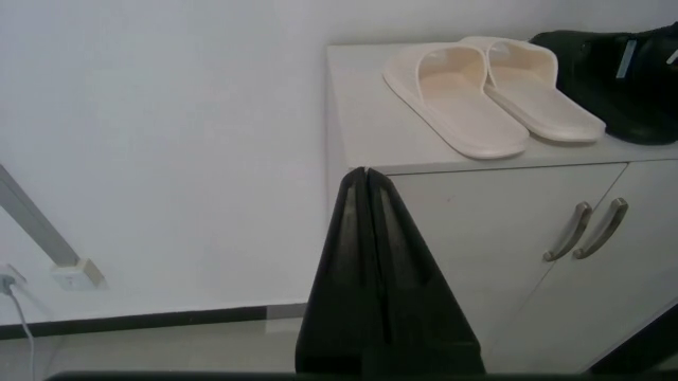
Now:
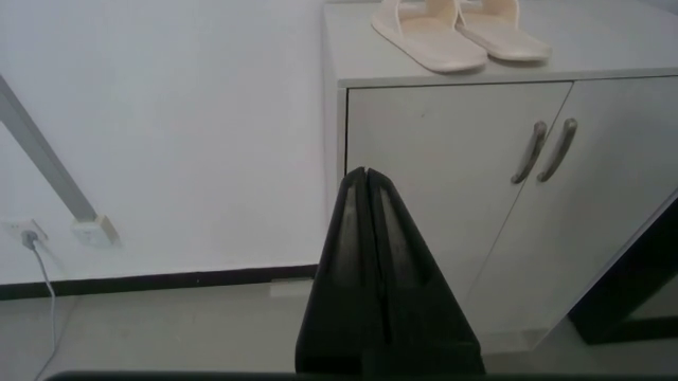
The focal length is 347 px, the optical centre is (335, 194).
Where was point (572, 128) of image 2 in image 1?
[622, 207]
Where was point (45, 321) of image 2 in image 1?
[23, 365]
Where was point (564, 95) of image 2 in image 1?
[615, 176]
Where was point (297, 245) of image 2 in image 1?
[296, 284]
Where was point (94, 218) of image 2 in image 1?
[76, 262]
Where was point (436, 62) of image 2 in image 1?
[470, 148]
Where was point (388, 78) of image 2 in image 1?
[409, 167]
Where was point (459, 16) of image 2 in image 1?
[488, 75]
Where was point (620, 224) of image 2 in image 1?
[658, 292]
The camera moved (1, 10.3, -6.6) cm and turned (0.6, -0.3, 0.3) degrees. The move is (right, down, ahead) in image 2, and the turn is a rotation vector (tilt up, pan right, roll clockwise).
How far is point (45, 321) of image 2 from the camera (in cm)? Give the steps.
Same point in image 1: (23, 365)
Lens distortion: small
With the camera's turn undone = (23, 365) rotated by (-0.6, 0.3, -0.3) degrees = (26, 370)
Shift in y = 370 - 321 = 49 px
Pixels from centre = 370 - 194 = 176 px
Depth = (focal length * move down - pixels from centre * move ahead) / shift = (347 * 10.3 - 176 * (-6.6)) / 49 = (3574.1 - (-1161.6)) / 49 = 4735.7 / 49 = 96.6 cm
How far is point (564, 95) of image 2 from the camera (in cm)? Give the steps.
Same point in image 1: (615, 176)
Lens distortion: too large to triangulate
Depth by eye ≈ 40.9 cm
